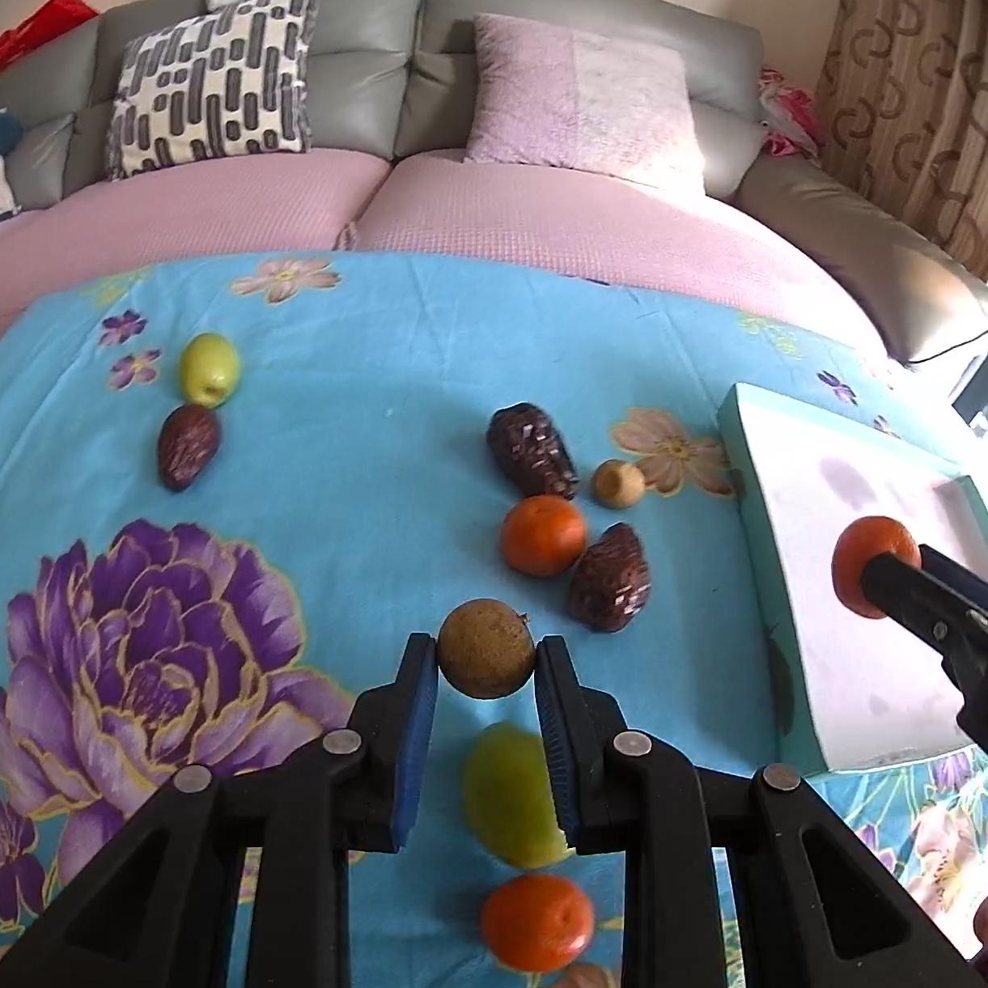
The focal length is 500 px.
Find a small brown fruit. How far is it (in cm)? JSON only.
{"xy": [482, 646], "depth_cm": 10.8}
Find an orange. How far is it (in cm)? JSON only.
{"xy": [536, 920], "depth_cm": 11.1}
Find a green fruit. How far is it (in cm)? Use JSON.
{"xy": [510, 811], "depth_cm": 13.2}
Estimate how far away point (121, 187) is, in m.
0.504
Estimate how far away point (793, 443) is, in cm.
29.4
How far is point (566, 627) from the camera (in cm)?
20.1
